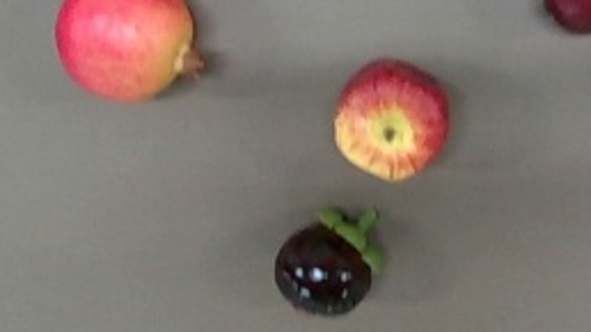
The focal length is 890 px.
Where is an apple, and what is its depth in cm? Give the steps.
Pixel: (392, 115)
Opposite edges: (366, 171), (417, 68)
Apparent size = √((417 − 366)² + (171 − 68)²) = 115 px
Physical size ≈ 6.7 cm
Distance from the camera = focal length × physical size / apparent size = 890 × 6.7 / 115 = 51.9 cm
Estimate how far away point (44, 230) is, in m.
0.60
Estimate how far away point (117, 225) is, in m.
0.60
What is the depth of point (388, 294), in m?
0.60
